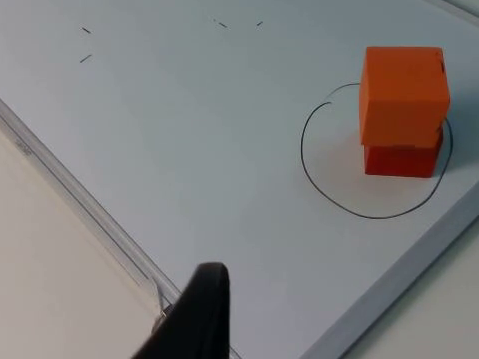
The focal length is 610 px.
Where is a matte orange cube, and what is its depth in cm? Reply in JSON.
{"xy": [405, 98], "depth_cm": 38.9}
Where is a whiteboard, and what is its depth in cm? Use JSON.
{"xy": [165, 38], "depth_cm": 59.6}
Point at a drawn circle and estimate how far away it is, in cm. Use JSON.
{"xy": [331, 151], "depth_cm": 49.1}
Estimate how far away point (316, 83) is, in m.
0.541
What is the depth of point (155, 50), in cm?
58.5
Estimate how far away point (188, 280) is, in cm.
42.8
